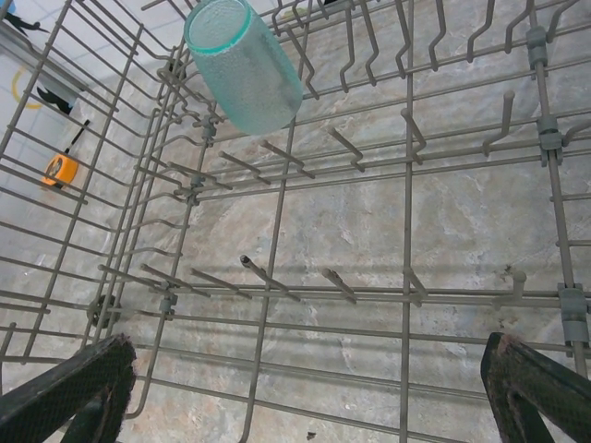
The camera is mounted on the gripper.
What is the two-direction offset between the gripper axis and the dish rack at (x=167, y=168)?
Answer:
Left 164 millimeters, down 58 millimeters.
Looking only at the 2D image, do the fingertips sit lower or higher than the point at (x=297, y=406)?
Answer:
Higher.
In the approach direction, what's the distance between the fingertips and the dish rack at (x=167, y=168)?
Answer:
Approximately 344 millimeters.
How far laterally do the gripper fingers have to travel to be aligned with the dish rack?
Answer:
Left 164 millimeters.
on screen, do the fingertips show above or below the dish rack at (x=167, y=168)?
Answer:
Below.
